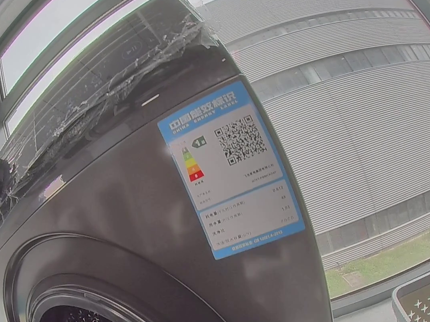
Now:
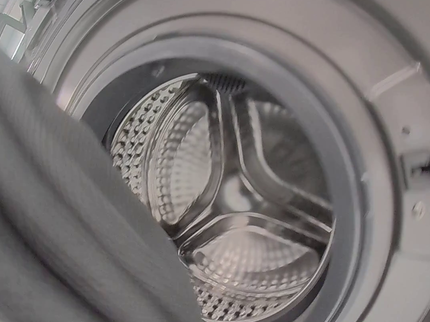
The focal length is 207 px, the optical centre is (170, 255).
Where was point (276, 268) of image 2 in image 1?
out of view
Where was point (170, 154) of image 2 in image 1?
hidden
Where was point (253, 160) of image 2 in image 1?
hidden
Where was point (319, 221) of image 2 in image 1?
hidden
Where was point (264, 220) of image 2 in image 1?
hidden
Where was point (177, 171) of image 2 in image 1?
hidden
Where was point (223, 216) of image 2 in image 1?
hidden
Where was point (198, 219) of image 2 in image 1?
hidden
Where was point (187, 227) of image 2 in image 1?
hidden
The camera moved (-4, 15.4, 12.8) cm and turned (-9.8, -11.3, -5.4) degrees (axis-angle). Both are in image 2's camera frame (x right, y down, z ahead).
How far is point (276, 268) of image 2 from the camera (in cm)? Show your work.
Match in image 1: out of view, so can't triangulate
Estimated depth ~ 41.3 cm
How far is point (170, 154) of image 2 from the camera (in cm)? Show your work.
Match in image 1: hidden, so can't triangulate
Estimated depth ~ 46.0 cm
